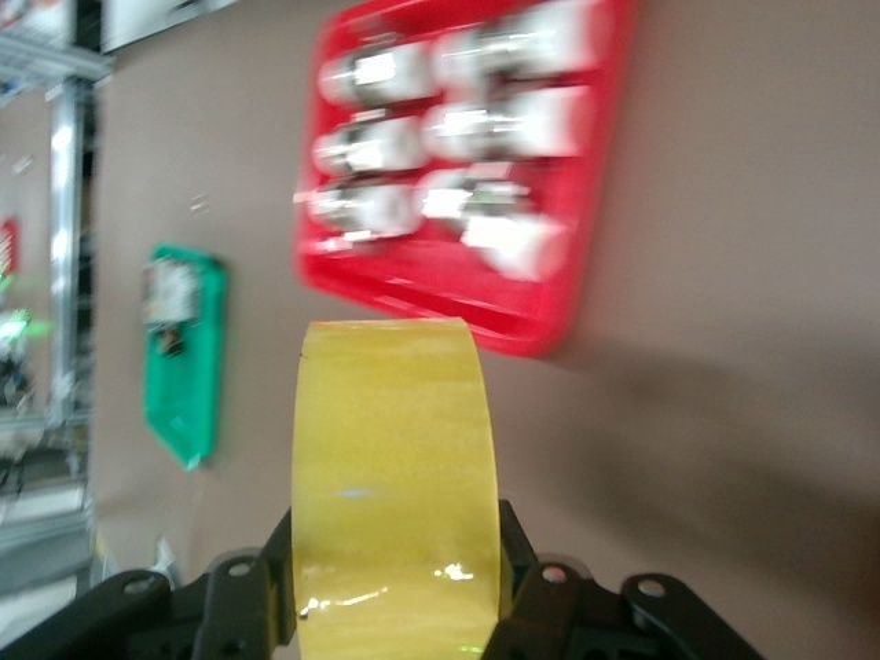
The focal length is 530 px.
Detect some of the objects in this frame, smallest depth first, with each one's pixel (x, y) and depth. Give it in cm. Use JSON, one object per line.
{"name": "silver white metal cylinder", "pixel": [557, 37], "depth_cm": 31.7}
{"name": "silver white metal cylinder", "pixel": [543, 121], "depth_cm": 32.0}
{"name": "silver white metal cylinder", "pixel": [495, 219], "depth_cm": 34.6}
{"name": "silver white metal cylinder", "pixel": [391, 74], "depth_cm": 42.5}
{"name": "silver white metal cylinder", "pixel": [393, 145], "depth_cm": 43.1}
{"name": "silver white metal cylinder", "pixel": [380, 209], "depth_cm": 43.8}
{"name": "red plastic tray", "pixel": [428, 272], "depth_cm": 45.6}
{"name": "green plastic tray", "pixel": [182, 389], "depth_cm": 89.6}

